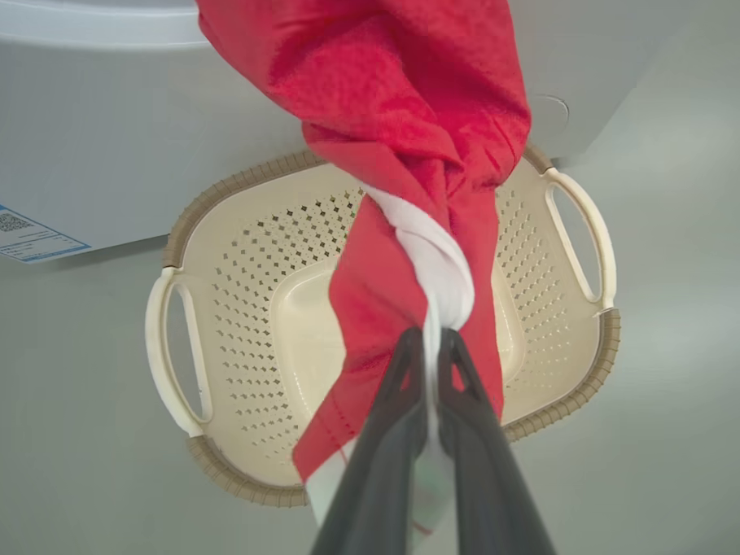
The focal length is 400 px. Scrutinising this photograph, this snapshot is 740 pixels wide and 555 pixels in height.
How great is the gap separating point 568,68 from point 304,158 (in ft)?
0.696

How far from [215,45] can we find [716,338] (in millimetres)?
495

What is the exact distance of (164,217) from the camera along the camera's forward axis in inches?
14.86

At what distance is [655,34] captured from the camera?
0.849ft

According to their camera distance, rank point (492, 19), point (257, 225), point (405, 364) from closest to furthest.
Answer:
point (405, 364) < point (492, 19) < point (257, 225)

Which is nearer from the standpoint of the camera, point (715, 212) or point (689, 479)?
point (689, 479)

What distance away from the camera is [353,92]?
150mm

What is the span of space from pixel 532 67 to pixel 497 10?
0.158 m

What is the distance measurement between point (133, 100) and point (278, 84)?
13.2 cm

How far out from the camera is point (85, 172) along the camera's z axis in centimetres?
29.5

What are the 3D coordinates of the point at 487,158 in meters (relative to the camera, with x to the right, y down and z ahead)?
(0.045, -0.046, 0.150)

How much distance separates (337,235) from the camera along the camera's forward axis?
374 millimetres

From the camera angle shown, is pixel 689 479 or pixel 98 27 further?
pixel 689 479

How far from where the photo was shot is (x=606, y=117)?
35.6cm

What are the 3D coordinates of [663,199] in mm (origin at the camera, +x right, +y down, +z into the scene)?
(337, -89, 413)

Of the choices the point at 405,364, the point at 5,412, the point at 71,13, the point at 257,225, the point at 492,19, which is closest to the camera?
the point at 405,364

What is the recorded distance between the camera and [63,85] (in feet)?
0.733

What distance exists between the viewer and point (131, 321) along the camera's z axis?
0.407 meters

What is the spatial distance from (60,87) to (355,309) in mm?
223

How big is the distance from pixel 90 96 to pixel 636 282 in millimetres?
475

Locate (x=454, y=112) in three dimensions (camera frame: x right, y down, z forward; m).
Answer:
(0.034, -0.066, 0.157)

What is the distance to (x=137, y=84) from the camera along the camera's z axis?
0.761 feet

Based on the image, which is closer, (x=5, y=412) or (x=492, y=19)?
(x=492, y=19)
